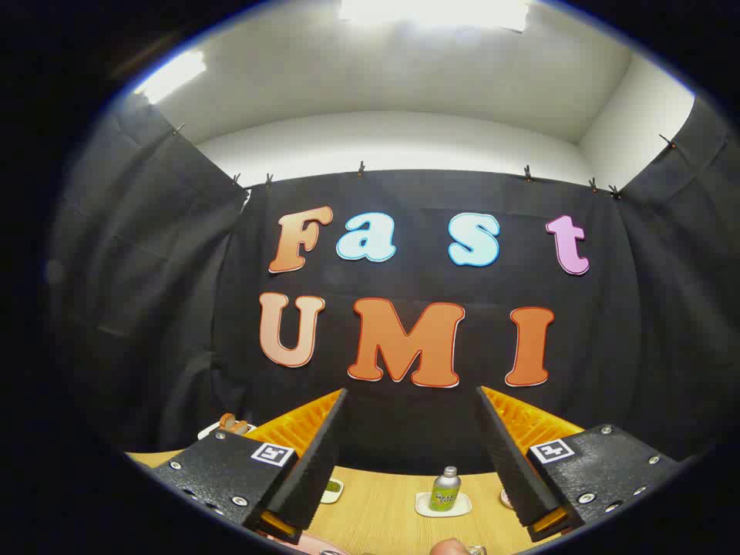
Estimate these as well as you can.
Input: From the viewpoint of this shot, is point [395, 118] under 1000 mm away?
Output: no
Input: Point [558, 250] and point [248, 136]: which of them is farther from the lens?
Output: point [248, 136]
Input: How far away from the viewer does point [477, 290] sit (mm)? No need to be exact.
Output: 768
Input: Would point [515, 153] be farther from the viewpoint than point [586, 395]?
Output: yes
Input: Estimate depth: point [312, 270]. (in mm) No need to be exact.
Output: 947
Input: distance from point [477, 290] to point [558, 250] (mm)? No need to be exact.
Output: 385
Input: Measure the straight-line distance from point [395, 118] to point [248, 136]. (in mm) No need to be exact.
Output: 1570
